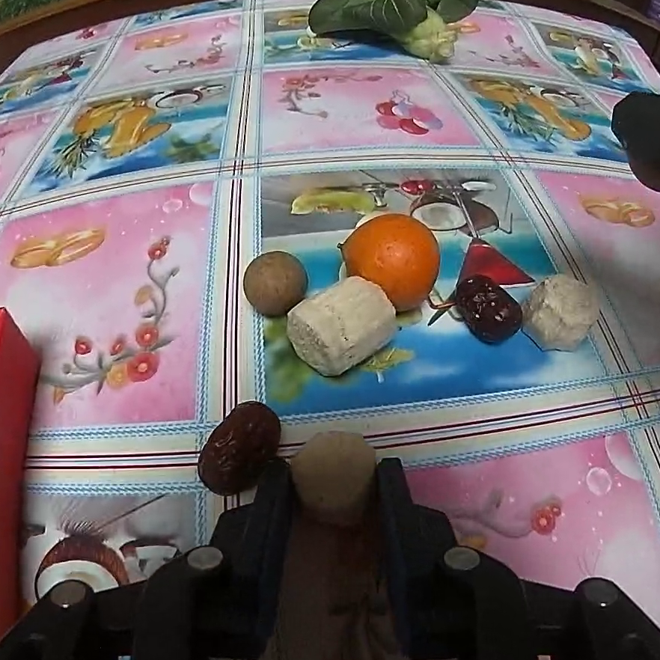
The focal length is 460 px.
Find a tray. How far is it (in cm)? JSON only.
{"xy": [2, 370], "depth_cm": 12.0}
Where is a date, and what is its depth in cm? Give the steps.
Location: (239, 457)
Edges: (211, 492), (269, 407)
Size in pixels = sqrt((269 - 211)^2 + (492 - 407)^2) = 103 px
Physical size: about 2.9 cm
Depth = focal length * physical size / size in pixels = 460 * 2.9 / 103 = 13.0 cm
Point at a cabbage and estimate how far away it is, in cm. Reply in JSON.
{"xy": [399, 7], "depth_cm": 29.0}
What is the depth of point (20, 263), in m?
0.182
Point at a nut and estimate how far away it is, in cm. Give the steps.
Location: (275, 283)
Edges: (250, 304), (299, 260)
Size in pixels = sqrt((299 - 250)^2 + (304 - 260)^2) = 66 px
Physical size: about 2.2 cm
Depth = focal length * physical size / size in pixels = 460 * 2.2 / 66 = 15.3 cm
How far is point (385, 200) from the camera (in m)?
0.202
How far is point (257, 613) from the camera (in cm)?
6.8
